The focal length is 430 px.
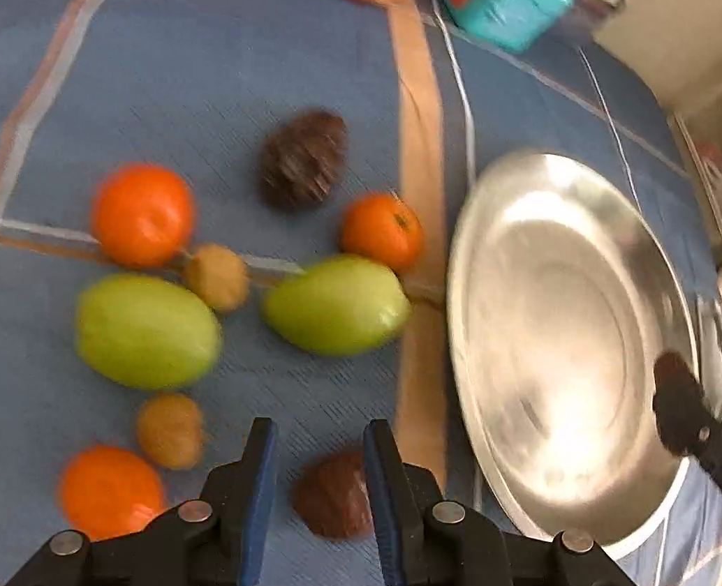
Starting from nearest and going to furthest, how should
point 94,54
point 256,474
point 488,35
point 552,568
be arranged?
point 552,568, point 256,474, point 94,54, point 488,35

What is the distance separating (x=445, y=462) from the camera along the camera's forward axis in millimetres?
181

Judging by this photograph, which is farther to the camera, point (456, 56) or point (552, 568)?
point (456, 56)

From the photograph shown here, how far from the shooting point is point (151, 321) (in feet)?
0.41

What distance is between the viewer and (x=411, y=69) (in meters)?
0.24

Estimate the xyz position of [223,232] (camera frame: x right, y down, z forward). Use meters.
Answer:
(-0.058, -0.026, 0.174)

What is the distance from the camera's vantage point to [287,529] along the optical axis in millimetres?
149

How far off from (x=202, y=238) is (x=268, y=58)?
11.4 cm

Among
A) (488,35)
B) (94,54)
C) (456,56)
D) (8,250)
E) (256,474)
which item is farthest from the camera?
(488,35)

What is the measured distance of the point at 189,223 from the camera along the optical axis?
0.495 feet

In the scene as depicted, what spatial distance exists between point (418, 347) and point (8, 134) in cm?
22.6

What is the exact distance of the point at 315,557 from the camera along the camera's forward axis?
0.488ft

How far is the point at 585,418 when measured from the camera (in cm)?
22.3

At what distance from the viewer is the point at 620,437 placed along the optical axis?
0.23 metres

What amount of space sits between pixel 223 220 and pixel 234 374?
0.07 metres

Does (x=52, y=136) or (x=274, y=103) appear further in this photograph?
(x=274, y=103)

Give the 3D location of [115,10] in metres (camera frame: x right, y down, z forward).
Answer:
(-0.139, -0.174, 0.183)

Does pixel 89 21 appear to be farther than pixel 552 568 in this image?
Yes

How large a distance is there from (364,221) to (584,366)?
0.17 meters

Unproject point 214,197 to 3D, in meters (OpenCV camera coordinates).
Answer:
(-0.063, -0.043, 0.177)

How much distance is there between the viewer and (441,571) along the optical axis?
64 mm

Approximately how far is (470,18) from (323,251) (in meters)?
0.24

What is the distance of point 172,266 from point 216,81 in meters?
0.10
